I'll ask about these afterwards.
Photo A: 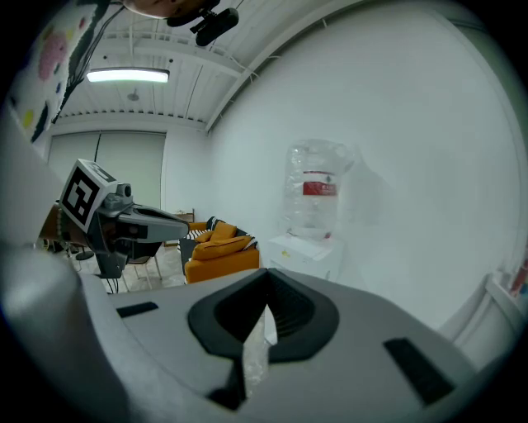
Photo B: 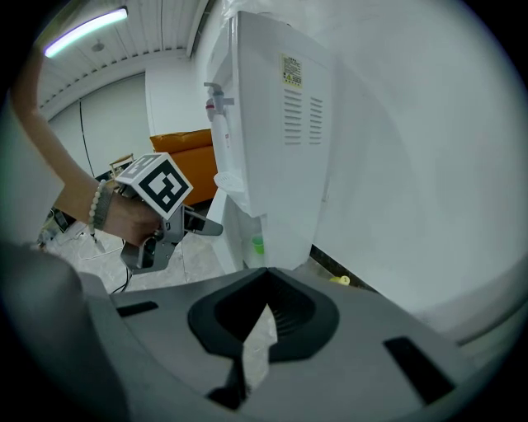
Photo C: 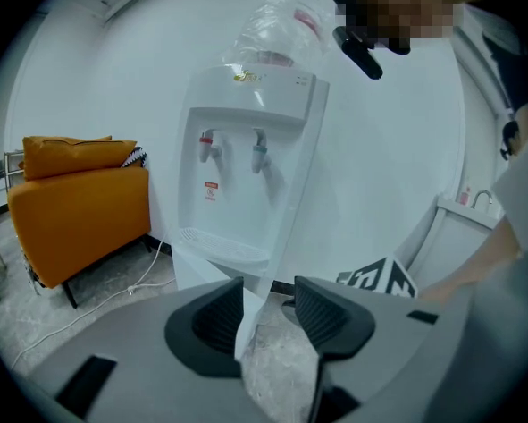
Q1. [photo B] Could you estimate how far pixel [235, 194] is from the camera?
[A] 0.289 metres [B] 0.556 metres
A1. [A]

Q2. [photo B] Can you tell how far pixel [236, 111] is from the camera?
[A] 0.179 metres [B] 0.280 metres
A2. [A]

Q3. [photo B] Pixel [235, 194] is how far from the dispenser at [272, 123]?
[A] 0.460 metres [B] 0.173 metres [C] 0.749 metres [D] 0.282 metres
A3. [B]

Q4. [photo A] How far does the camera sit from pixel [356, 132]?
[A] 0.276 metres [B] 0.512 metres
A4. [B]

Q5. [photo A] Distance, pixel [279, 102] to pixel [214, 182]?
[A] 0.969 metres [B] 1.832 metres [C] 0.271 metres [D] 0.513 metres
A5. [B]

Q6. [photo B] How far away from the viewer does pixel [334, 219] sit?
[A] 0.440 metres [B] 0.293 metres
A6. [A]

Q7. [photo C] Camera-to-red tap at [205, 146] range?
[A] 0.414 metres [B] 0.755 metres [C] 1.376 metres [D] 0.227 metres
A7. [D]

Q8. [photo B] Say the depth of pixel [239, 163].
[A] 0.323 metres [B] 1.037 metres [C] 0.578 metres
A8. [A]

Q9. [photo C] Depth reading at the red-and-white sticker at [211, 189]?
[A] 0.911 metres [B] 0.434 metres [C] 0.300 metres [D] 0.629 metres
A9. [C]

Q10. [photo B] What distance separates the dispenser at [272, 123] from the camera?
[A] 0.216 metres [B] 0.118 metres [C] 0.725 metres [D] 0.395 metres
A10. [A]

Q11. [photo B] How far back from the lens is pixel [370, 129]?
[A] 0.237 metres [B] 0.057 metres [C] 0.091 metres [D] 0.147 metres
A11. [A]

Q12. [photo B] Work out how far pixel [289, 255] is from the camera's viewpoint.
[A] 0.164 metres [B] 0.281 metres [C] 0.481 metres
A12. [C]

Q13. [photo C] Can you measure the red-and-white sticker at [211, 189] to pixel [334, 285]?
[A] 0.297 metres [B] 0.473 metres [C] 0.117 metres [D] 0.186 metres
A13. [A]

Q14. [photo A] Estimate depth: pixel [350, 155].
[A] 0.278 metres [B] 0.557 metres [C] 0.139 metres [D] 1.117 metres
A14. [B]

